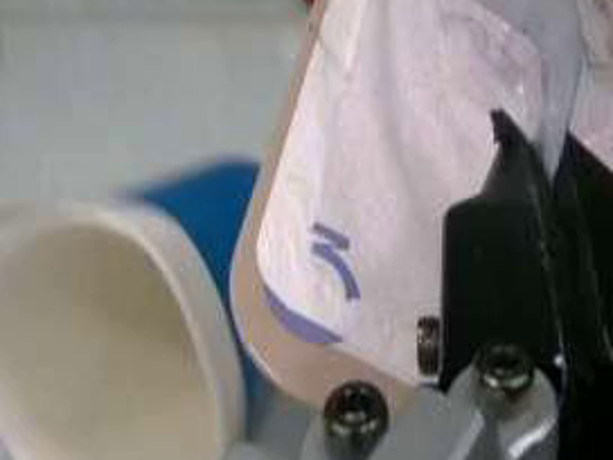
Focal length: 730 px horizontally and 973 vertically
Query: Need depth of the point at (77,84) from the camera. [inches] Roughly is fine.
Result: Maybe 23 in.
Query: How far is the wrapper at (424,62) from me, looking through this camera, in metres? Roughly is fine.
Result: I'd say 0.16 m.
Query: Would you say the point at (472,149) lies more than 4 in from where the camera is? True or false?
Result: true
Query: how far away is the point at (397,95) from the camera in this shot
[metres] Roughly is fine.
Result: The depth is 0.16 m.
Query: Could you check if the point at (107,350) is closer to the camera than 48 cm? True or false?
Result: true
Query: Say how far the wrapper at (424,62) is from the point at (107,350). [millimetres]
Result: About 174 mm apart.
